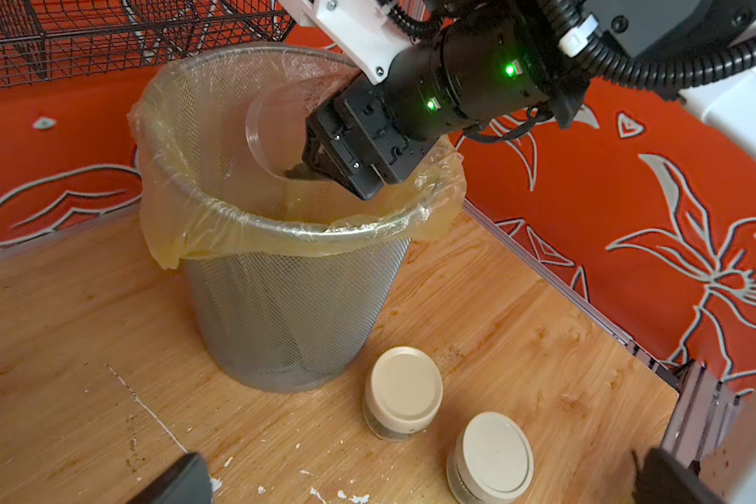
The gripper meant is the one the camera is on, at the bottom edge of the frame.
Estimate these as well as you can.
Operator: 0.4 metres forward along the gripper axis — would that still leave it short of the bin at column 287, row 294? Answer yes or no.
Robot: no
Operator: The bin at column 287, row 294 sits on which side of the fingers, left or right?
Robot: left
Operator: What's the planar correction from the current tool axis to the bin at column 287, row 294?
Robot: left by 0.113 metres, down by 0.131 metres
